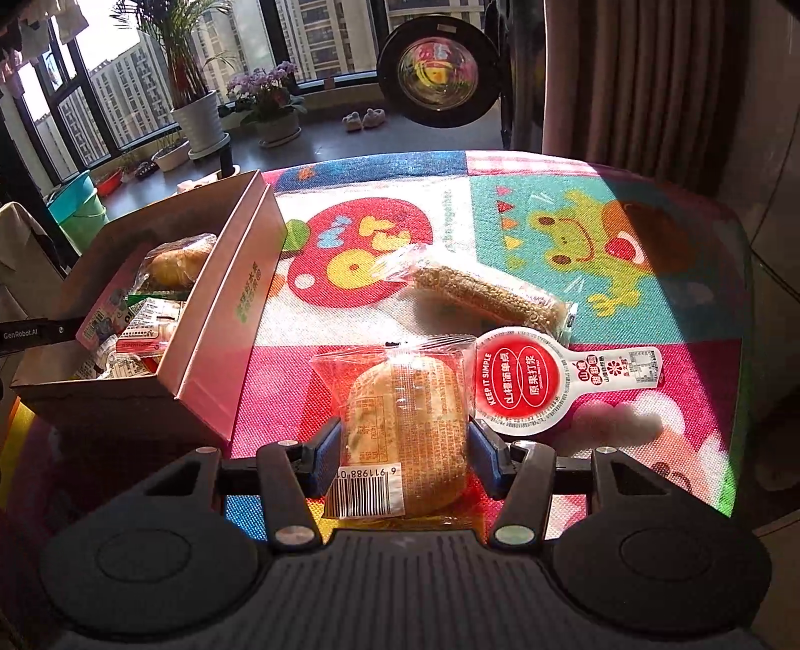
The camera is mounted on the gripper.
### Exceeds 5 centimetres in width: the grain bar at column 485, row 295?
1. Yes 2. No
2

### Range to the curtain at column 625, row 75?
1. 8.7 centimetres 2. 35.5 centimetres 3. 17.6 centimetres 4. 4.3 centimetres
2

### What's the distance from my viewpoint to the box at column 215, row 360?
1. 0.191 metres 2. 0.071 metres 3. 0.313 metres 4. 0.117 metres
1

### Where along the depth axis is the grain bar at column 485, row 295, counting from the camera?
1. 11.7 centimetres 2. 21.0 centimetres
2

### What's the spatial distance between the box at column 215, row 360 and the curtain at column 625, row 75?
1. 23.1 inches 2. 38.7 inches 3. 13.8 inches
1

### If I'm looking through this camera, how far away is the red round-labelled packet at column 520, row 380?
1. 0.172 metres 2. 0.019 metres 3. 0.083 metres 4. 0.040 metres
1

